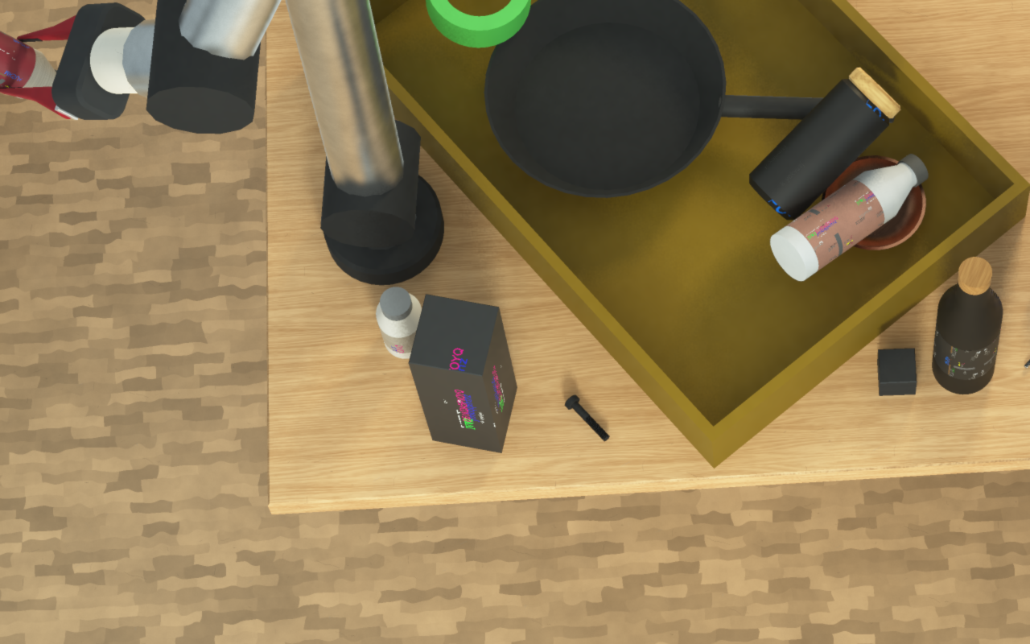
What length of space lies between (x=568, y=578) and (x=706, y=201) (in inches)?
30.04

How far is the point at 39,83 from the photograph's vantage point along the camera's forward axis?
287.3 centimetres

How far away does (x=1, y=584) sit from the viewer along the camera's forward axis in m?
3.845

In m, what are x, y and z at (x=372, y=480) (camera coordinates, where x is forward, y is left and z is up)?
(3.088, 0.138, -0.153)

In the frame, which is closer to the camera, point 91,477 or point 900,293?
point 900,293

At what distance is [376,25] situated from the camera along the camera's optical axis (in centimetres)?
327.0

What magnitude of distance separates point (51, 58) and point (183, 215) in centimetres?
28.9

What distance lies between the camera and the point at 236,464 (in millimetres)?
3877

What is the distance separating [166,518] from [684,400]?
103.8 centimetres

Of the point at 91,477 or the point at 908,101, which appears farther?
the point at 91,477

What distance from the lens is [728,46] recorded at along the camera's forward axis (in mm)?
3228

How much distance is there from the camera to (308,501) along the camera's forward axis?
3086 millimetres

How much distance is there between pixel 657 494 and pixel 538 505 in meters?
0.143

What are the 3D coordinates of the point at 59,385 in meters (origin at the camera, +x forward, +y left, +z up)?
(3.936, 0.560, -0.078)

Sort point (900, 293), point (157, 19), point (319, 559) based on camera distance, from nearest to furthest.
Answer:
point (157, 19)
point (900, 293)
point (319, 559)

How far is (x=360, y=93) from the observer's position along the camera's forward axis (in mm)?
2828

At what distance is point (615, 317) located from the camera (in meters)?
3.128
